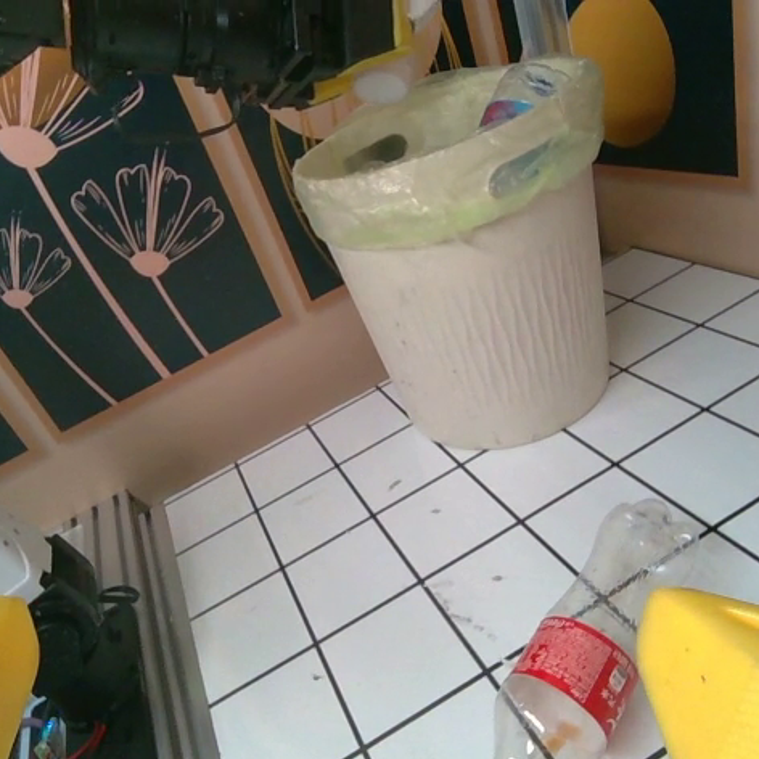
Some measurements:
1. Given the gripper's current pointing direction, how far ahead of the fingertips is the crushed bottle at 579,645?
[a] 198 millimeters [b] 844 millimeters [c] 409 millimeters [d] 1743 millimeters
a
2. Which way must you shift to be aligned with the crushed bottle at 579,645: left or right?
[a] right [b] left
a
